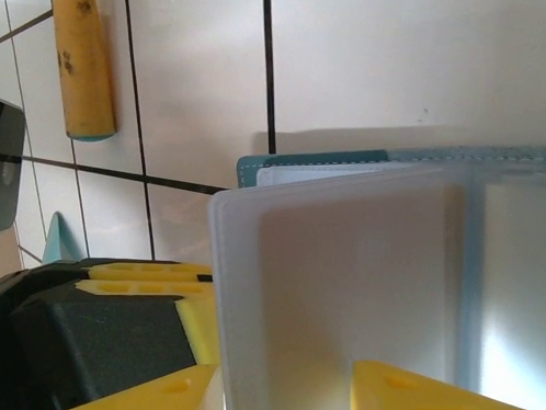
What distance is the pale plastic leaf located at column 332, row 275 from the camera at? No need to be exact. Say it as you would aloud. eighty-eight millimetres
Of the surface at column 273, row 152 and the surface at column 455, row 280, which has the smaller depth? the surface at column 455, row 280
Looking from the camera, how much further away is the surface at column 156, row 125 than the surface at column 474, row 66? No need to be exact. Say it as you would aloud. one hundred eleven millimetres
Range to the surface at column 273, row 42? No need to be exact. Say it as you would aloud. one hundred fifty-one millimetres
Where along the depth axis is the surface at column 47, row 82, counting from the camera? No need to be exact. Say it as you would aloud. three hundred fifteen millimetres
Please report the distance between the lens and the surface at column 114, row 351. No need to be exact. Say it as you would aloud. one hundred twenty-four millimetres
